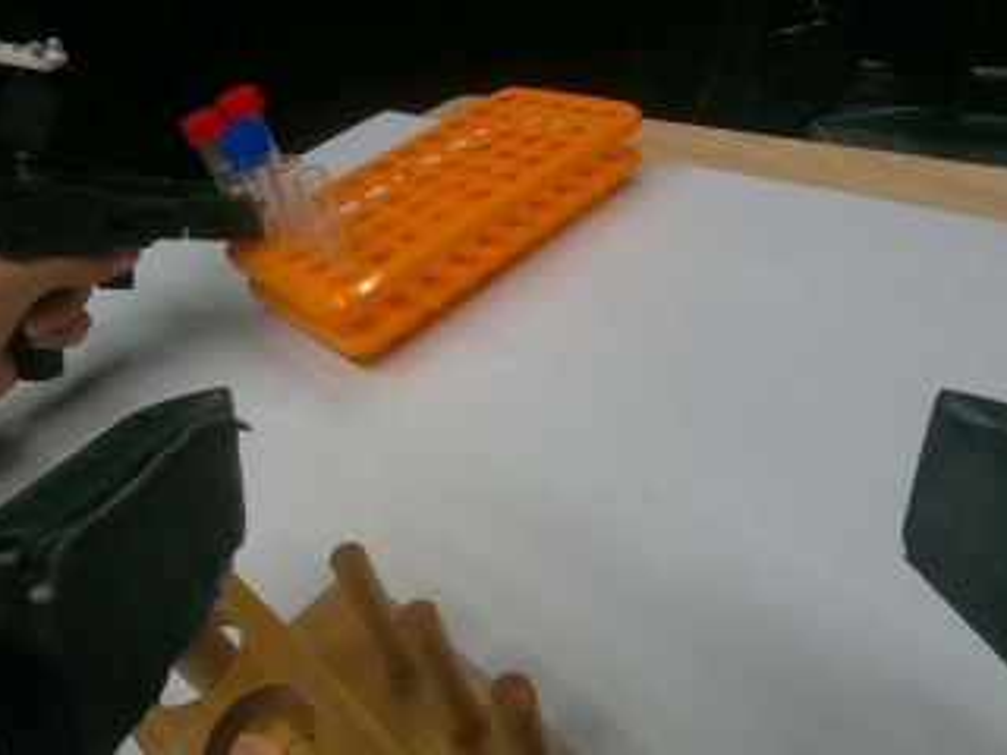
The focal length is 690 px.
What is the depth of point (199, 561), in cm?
7.8
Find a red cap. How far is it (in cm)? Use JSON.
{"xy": [206, 121], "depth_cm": 33.5}
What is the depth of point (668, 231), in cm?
39.6
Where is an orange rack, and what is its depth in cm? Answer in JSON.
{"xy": [464, 196], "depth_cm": 38.0}
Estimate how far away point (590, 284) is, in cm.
37.3
